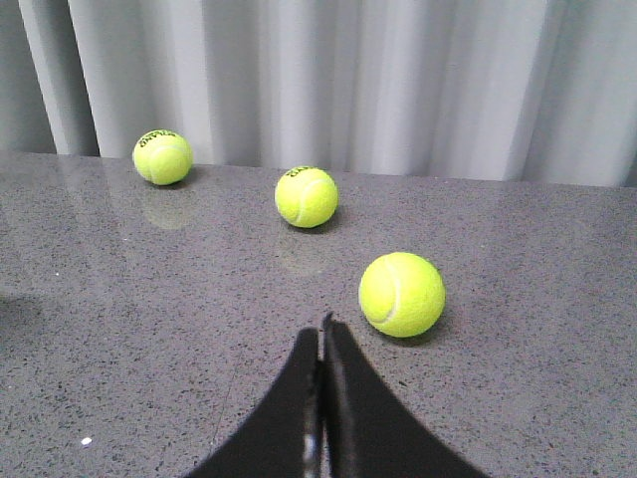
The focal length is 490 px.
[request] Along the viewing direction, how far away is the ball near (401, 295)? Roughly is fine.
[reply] 365 mm
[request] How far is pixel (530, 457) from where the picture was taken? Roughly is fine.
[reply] 310 mm
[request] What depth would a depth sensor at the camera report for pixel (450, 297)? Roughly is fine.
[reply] 444 mm
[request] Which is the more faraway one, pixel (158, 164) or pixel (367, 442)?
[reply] pixel (158, 164)
